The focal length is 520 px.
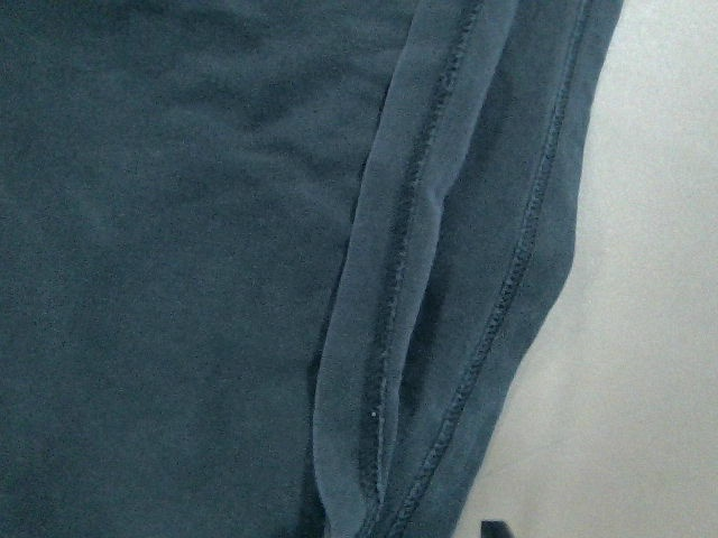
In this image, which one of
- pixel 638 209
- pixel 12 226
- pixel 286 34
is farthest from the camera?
pixel 638 209

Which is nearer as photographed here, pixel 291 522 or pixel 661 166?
pixel 291 522

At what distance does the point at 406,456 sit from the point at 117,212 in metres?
0.12

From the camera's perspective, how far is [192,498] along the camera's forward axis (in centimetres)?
15.5

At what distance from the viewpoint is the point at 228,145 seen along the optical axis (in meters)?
0.17

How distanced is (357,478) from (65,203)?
12.3cm

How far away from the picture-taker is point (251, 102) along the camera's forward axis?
17.3 cm

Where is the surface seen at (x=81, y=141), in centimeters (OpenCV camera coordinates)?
(-8.6, -3.9, 16.0)

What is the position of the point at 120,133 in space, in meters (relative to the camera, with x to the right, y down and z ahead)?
(-0.075, -0.042, 0.163)

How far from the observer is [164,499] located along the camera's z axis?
6.05 inches

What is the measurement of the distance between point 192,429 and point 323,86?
4.72 inches

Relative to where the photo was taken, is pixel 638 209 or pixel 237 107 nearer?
pixel 237 107

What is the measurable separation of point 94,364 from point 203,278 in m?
0.04

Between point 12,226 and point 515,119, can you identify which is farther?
point 515,119

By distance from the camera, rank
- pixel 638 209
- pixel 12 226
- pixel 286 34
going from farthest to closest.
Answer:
pixel 638 209 > pixel 286 34 > pixel 12 226

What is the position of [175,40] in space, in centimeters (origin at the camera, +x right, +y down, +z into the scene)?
(-6.1, -7.4, 17.0)

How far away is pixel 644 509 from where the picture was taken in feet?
0.62

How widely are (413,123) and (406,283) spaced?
0.06 m

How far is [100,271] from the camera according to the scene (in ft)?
0.52

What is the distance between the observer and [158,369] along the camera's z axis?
0.517ft

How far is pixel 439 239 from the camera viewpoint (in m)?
0.18

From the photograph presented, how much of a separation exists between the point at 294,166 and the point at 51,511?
126 millimetres

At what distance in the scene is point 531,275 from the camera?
0.18 metres
